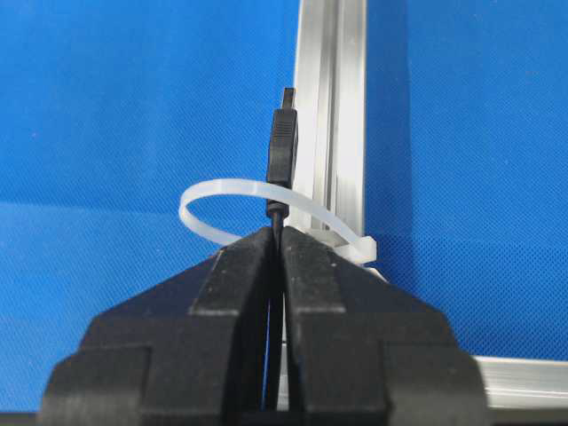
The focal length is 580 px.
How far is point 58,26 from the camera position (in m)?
0.294

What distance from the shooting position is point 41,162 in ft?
0.846

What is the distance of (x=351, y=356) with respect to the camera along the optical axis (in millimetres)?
72

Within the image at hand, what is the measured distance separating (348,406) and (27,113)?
25.2cm

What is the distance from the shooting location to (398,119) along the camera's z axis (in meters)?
0.259

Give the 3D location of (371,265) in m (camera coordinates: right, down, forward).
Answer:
(0.036, 0.018, 0.228)

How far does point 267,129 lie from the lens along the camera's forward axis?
0.853ft

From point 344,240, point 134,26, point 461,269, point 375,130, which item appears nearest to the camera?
point 344,240

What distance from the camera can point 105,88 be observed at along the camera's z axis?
275 mm

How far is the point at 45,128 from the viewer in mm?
266

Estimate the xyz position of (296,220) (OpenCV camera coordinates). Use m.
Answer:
(0.006, 0.000, 0.205)

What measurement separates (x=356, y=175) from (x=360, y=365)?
15.3 centimetres

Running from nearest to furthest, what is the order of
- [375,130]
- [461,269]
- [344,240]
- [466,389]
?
[466,389] → [344,240] → [461,269] → [375,130]

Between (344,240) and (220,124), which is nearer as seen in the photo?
(344,240)

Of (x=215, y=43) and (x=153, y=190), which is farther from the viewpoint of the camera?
(x=215, y=43)

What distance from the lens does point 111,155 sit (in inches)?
10.15

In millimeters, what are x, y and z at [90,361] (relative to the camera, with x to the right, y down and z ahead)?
(-23, 17, 70)

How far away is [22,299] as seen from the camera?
0.230 meters

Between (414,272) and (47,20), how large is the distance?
223 millimetres

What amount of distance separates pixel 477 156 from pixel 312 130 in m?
0.076

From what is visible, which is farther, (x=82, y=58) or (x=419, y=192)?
(x=82, y=58)

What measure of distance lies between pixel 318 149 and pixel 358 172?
1.9 centimetres

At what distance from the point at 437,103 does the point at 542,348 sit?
11.5cm
